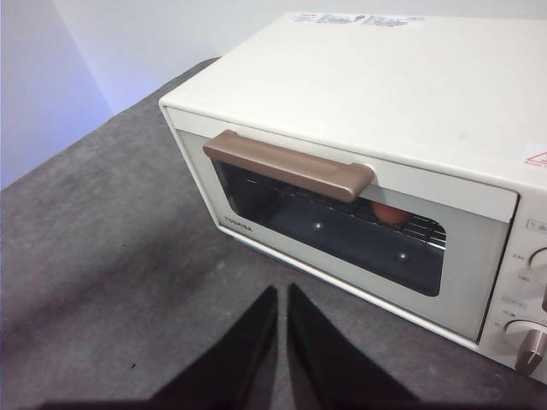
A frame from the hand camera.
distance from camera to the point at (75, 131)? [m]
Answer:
~1.15 m.
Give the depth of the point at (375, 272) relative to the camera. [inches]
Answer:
~13 in.
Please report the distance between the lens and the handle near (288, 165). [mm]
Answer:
~265 mm.
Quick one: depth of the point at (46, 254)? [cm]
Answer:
~53 cm.
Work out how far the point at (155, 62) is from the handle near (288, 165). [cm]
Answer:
~90 cm.
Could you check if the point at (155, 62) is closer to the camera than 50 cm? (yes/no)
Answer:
No.
